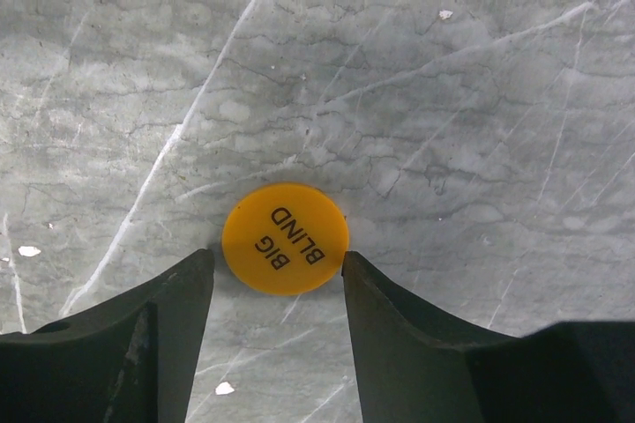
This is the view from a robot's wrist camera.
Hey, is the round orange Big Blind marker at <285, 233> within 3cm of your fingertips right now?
yes

